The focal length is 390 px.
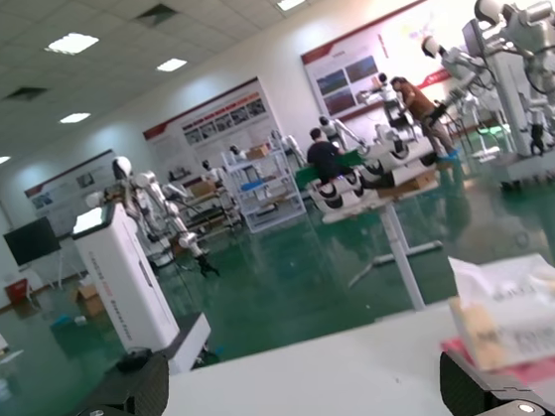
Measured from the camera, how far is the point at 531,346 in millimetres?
470

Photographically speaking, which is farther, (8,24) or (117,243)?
(8,24)

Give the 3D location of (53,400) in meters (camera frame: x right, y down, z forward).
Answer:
(-1.674, 1.439, 2.951)

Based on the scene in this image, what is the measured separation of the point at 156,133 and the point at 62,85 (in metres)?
1.64

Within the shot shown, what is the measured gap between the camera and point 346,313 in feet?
7.89

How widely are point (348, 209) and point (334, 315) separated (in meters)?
0.89

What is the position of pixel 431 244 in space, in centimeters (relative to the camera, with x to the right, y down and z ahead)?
(103.4, 24.7, 257.8)

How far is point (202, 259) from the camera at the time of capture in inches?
108.88

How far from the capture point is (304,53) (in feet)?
20.53

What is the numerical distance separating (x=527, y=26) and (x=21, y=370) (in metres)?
5.03

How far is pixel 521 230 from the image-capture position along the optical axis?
2.29m

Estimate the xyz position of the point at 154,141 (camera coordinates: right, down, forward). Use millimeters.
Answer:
(-2222, -1205, 7087)

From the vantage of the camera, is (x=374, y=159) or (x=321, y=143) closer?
(x=374, y=159)

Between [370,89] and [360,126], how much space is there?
0.58 m

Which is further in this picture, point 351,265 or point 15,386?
point 15,386

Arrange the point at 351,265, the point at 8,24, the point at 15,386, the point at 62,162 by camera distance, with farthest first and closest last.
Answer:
the point at 62,162, the point at 8,24, the point at 15,386, the point at 351,265

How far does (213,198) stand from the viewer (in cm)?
643.9

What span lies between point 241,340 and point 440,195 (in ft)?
7.93

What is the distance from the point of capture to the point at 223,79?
668.3 centimetres

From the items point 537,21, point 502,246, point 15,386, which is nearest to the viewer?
point 537,21

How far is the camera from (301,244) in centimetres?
444.5

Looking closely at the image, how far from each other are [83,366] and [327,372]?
3392mm

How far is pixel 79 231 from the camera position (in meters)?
2.22
